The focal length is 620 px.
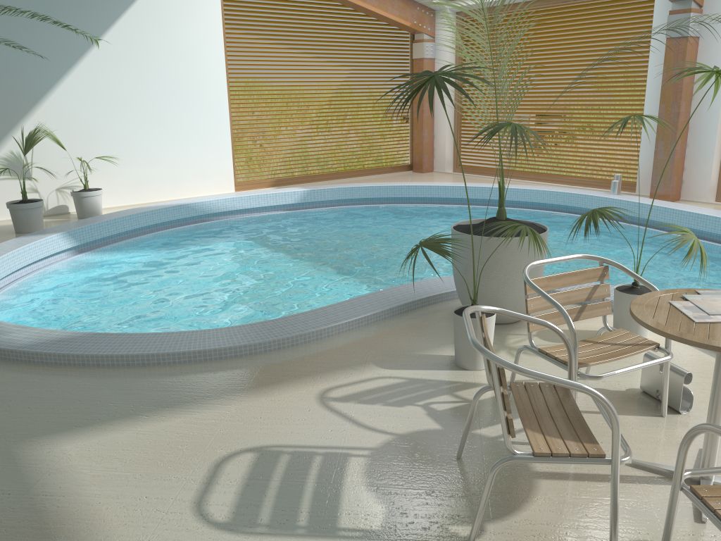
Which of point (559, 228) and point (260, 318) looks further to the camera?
point (559, 228)

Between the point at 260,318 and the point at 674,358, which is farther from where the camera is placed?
the point at 260,318

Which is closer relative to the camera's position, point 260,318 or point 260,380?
point 260,380

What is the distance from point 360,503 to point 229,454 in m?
0.69

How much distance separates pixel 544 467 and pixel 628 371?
1.88ft

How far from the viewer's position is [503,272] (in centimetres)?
409

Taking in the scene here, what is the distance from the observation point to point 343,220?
9.36 metres

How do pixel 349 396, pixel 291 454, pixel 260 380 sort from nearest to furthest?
pixel 291 454 → pixel 349 396 → pixel 260 380

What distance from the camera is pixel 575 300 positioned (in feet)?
10.4

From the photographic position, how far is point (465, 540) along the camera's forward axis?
2.25 metres

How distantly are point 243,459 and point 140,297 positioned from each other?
3.55 meters

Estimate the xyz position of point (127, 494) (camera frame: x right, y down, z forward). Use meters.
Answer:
(-0.95, 0.91, 2.55)

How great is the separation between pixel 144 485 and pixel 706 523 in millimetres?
2200

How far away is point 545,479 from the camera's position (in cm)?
259

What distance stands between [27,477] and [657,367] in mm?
3010

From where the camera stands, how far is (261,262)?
707cm

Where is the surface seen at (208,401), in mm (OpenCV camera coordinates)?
(-804, 696, 3308)

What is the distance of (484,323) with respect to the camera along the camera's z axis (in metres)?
2.46

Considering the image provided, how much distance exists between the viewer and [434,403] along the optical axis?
3243mm

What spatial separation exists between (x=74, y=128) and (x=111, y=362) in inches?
239

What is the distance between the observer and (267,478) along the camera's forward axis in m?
2.63

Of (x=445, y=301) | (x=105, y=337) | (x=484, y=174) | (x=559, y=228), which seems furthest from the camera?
(x=484, y=174)

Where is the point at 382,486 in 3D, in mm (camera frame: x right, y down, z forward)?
(91, 886, 2565)
